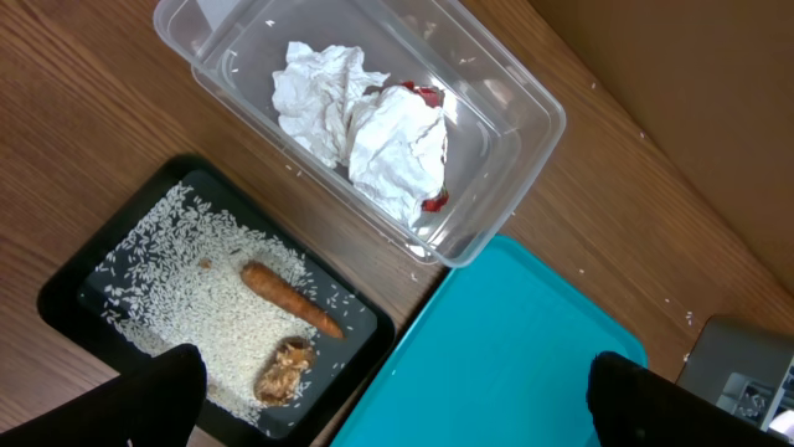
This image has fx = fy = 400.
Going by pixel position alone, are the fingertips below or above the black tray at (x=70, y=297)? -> Below
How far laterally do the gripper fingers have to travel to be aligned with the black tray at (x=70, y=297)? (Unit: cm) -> Left: 29.9 centimetres
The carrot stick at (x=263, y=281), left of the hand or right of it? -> Left
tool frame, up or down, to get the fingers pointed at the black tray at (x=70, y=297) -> Down
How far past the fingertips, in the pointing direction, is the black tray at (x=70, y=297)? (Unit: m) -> Around 0.225 metres
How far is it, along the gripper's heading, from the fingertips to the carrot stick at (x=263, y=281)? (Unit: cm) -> Around 25.0 centimetres
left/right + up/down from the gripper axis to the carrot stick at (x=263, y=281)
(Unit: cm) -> Left: 12.9 centimetres, down: 14.5 centimetres
